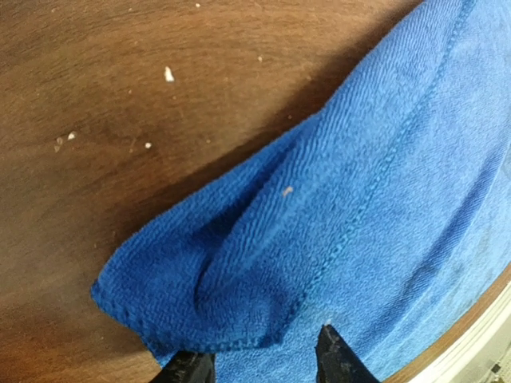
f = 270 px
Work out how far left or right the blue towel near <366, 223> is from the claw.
right 0.043 meters
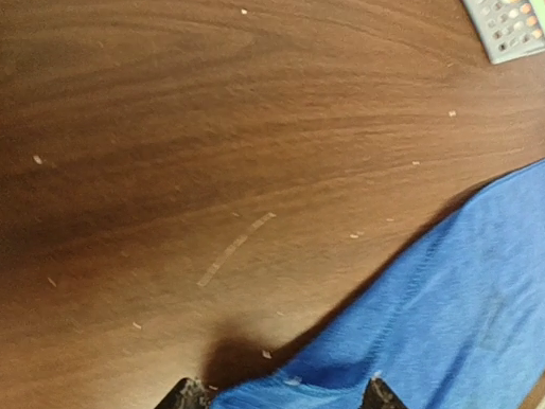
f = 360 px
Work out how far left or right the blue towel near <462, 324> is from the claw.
right 0.157 meters
